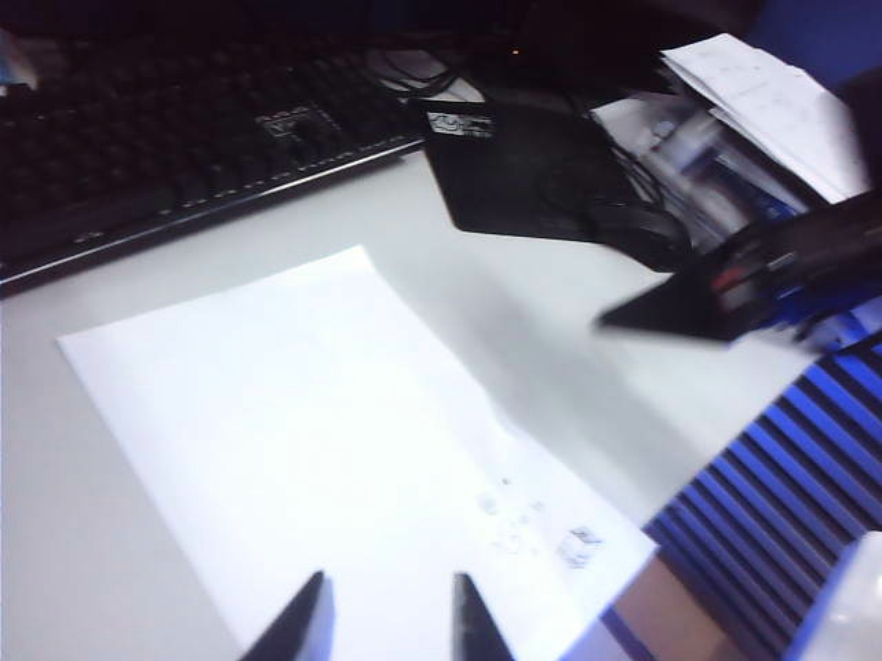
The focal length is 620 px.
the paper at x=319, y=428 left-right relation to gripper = left
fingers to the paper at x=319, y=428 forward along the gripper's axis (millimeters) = 228
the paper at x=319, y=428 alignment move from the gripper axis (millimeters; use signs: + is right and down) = (-71, 148)
